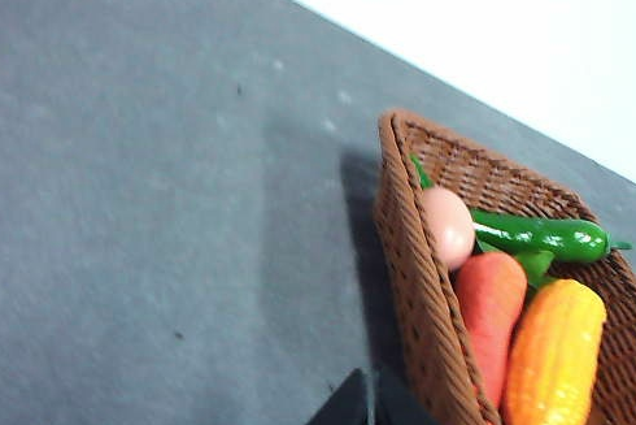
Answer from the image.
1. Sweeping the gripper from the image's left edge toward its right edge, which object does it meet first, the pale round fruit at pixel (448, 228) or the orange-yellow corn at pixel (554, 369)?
the pale round fruit
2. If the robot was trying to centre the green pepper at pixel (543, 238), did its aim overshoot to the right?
no
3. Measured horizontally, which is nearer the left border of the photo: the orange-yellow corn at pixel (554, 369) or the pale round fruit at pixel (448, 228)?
the pale round fruit
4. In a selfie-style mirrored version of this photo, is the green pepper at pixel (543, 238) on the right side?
no
